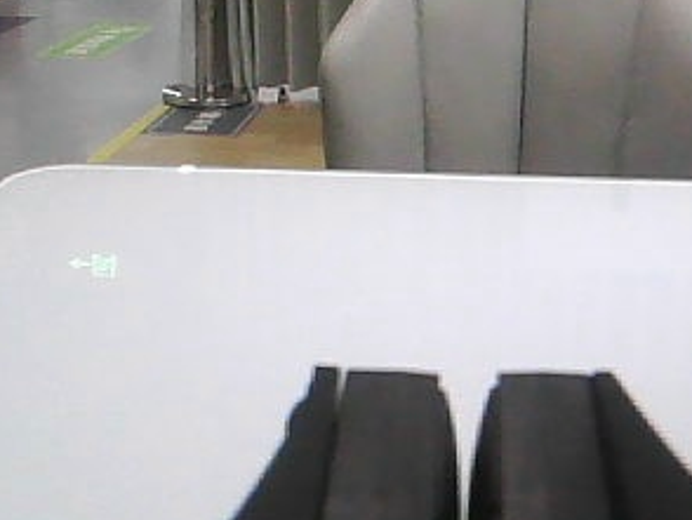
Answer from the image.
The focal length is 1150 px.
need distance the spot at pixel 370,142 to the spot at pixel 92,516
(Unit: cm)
87.0 centimetres.

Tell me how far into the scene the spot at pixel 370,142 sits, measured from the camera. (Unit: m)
1.313 metres.

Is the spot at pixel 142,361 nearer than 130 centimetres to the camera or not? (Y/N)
Y.

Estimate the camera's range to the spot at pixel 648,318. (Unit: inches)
25.6 inches.

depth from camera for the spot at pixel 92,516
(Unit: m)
0.486 metres.

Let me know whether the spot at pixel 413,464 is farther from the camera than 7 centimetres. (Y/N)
Y.

